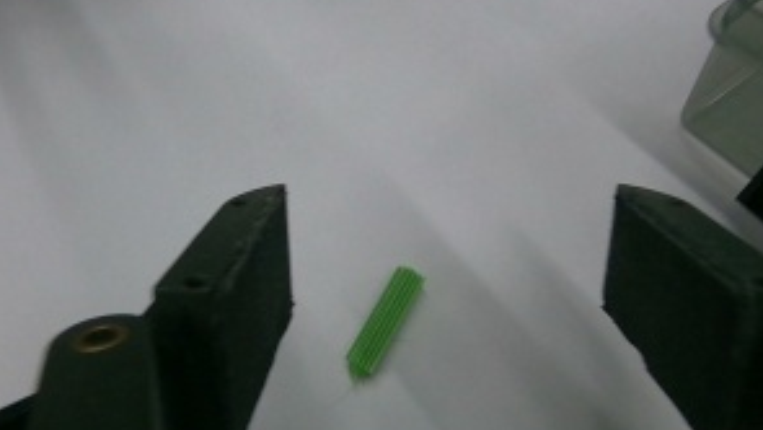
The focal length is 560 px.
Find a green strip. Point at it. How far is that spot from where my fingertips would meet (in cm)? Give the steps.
Where the fingertips would meet: pixel (444, 221), depth ≈ 11.2 cm
Green strip: pixel (378, 330), depth ≈ 12.0 cm
Ahead = object depth − fingertip depth = 12.0 − 11.2 = 0.8 cm
Right of the fingertips ≈ -1.3 cm
Down from the fingertips ≈ 2.4 cm
Straight-line distance = √(ahead² + right² + down²) = √(0.8² + (-1.3)² + 2.4²) = 2.8 cm
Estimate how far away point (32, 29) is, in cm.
19.1
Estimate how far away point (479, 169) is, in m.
0.142
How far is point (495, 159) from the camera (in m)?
0.143
